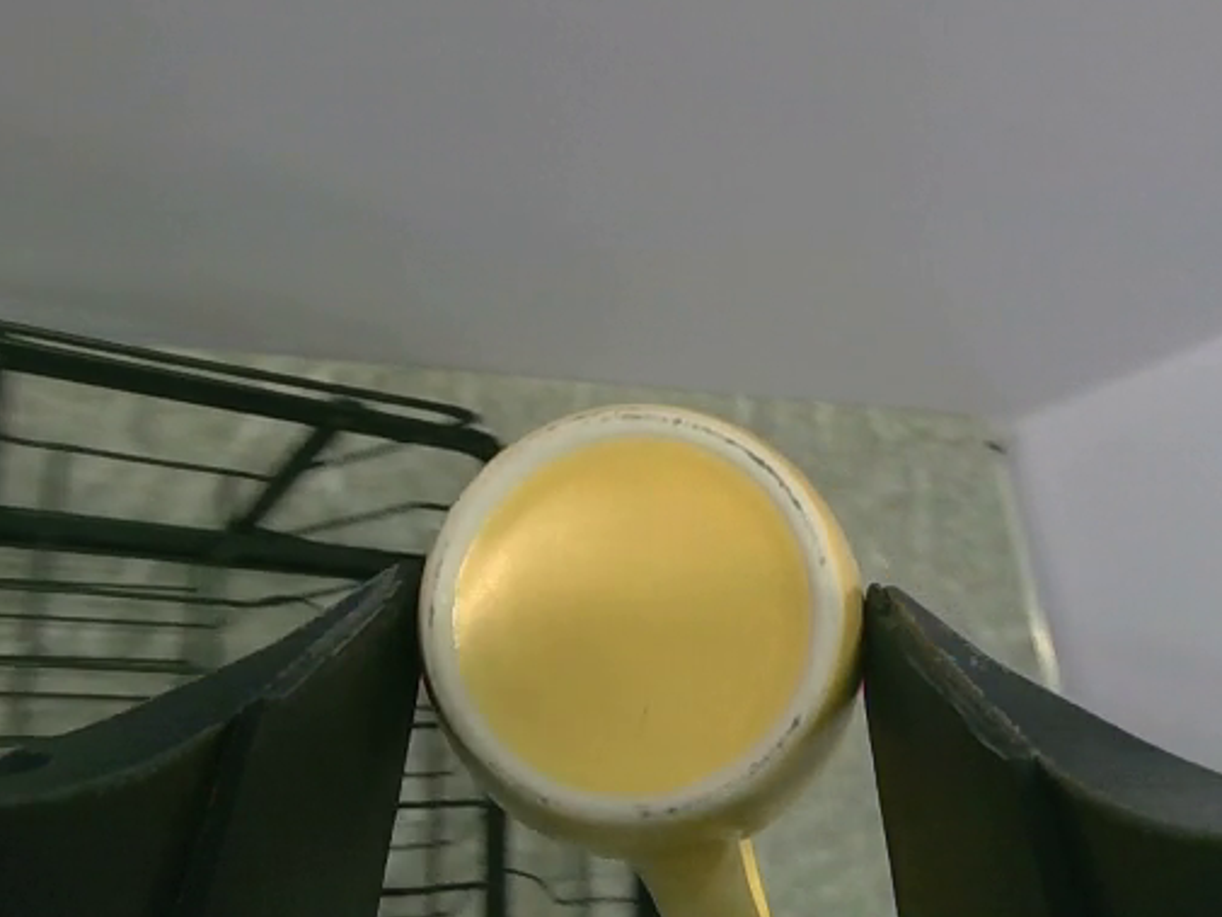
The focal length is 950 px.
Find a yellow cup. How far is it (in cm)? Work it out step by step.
Location: (640, 613)
Endpoints: (550, 830), (843, 541)
Span in pixels = sqrt((843 - 550)^2 + (830 - 541)^2) = 412 px
True span: about 5.5 cm
Distance from the camera = focal length * true span / span in pixels = 950 * 5.5 / 412 = 12.7 cm
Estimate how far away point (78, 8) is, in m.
0.30
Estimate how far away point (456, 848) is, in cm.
50.9
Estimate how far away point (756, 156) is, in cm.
45.0
